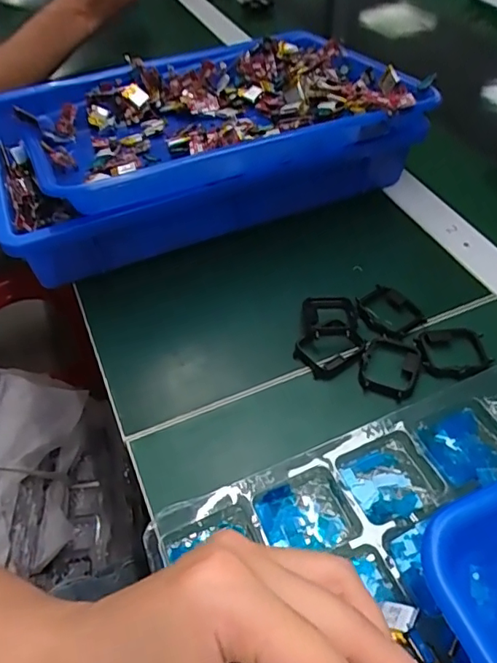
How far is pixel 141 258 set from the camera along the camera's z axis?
44.6 centimetres

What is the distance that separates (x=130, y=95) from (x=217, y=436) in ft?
1.209

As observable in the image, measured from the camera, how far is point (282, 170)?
16.29 inches

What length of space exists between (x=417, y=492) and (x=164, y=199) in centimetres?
25.8

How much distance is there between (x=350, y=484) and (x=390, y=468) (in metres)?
0.028

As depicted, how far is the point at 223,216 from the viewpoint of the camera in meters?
0.435

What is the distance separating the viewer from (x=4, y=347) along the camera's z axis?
139.7 cm

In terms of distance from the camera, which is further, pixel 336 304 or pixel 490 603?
pixel 336 304

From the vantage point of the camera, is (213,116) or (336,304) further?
(213,116)

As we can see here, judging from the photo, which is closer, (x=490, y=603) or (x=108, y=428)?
(x=490, y=603)

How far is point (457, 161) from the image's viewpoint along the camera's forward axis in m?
1.334

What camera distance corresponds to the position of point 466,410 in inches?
13.16

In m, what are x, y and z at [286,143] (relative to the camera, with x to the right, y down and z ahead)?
(0.027, -0.138, 0.387)

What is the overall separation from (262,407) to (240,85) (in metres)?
0.328

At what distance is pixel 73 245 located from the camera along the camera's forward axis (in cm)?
39.3

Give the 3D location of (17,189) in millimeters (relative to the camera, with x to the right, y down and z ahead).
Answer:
(-219, -134, 501)

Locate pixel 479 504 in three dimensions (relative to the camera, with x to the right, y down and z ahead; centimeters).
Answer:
(10.6, 8.0, 24.3)

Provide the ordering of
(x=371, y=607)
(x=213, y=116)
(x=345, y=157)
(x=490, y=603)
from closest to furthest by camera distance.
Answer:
(x=371, y=607) < (x=490, y=603) < (x=345, y=157) < (x=213, y=116)

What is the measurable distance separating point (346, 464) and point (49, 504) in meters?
0.653

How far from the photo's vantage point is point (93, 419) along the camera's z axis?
985 millimetres

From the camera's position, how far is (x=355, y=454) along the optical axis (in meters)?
0.313

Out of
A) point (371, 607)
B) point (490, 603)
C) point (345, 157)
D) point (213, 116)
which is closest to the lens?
point (371, 607)

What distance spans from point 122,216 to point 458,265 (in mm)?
280
